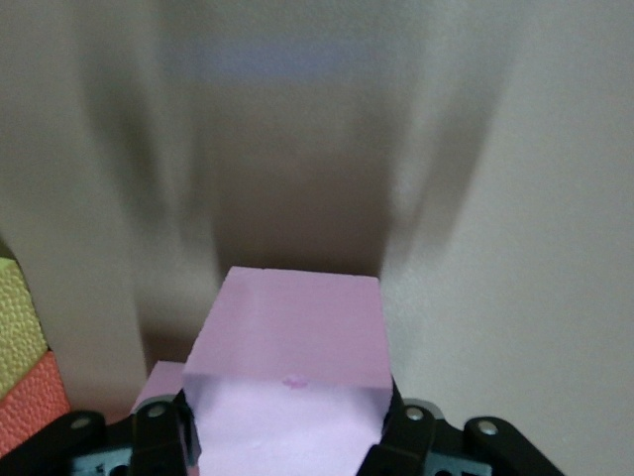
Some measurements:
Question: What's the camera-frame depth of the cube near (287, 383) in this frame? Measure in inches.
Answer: Somewhere near 4.3 in.

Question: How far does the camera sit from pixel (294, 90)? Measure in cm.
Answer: Estimated at 13.3 cm.

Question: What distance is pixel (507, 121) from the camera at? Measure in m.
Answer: 0.133 m from the camera.

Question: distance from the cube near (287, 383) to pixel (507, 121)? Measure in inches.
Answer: 4.5 in

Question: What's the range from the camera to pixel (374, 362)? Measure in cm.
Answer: The camera is 11.5 cm from pixel (374, 362).

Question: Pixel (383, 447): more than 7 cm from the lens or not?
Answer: Yes

